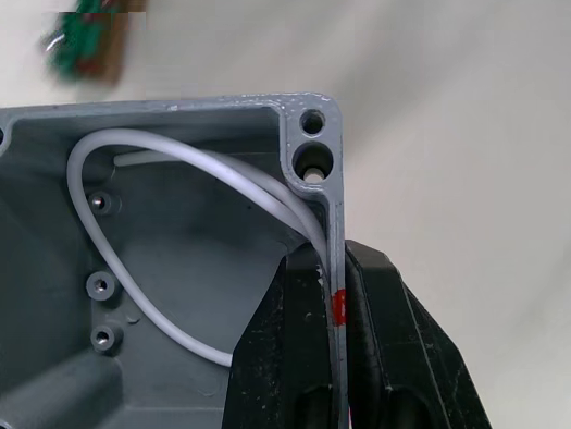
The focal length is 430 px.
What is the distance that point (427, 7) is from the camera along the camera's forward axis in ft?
0.505

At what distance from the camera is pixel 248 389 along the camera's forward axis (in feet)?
0.198

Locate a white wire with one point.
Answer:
[123, 276]

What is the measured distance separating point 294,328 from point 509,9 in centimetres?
14.4

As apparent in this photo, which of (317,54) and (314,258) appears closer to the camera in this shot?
(314,258)

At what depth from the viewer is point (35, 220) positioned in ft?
0.328

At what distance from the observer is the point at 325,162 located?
3.26 inches

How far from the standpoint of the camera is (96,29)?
0.550ft

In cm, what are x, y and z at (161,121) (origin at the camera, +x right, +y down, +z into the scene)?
(-2.5, -1.9, 8.6)

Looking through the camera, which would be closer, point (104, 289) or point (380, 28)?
point (104, 289)

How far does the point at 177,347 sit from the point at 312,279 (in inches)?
2.36

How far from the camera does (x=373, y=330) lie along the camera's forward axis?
0.215ft

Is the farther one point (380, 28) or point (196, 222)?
point (380, 28)

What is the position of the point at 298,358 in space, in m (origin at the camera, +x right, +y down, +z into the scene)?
(0.002, 0.021, 0.062)

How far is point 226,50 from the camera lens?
16.4 centimetres

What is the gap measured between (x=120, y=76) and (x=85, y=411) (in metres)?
0.121

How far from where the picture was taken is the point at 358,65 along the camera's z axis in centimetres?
15.6

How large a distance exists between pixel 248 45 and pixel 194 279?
95 mm
